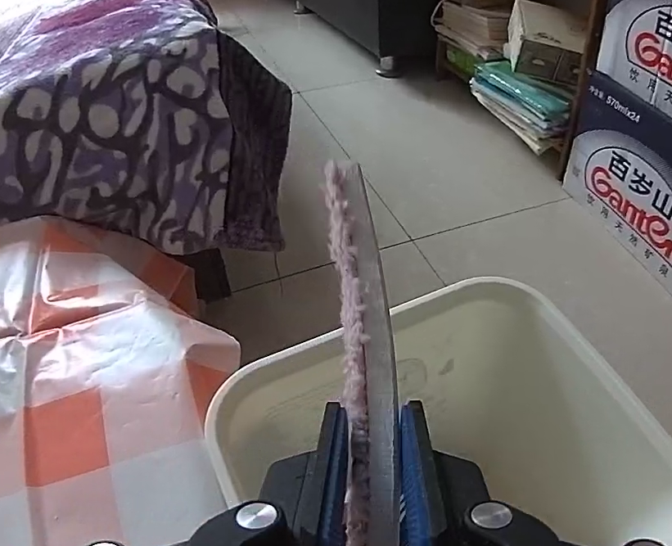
Query: So how far is the white bin at (x=638, y=417) from point (x=119, y=245) (cm)? Round it.
Result: Approximately 49 centimetres.
Query: Depth check: which is nearer the camera, point (x=613, y=228) or the white bin at (x=638, y=417)?
Result: The white bin at (x=638, y=417).
Query: How far back from the lens is point (x=190, y=113) (cm)? Round it.
Result: Approximately 46 centimetres.
Query: Is point (x=427, y=340) farther from the camera than point (x=119, y=245), or is it the other way around?
Result: Point (x=119, y=245).
